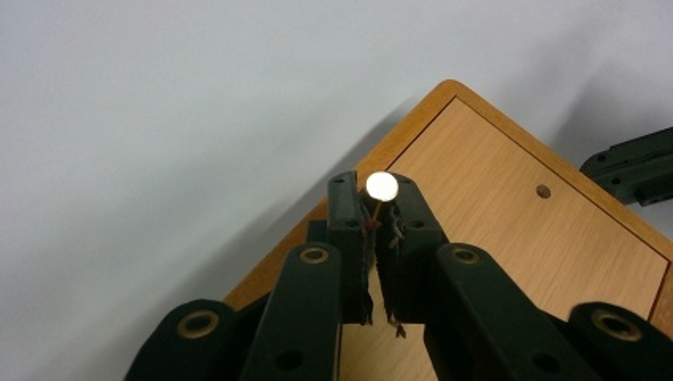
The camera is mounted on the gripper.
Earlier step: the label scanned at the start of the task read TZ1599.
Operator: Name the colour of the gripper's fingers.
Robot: Black
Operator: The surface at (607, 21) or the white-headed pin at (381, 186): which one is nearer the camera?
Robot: the white-headed pin at (381, 186)
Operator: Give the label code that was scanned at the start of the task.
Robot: TZ1599
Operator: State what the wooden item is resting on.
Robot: The wooden item is on a pale, plain surface.
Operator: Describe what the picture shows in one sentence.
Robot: A black gripper holds a small thin item with a round white top above a wooden box or board on a pale surface.
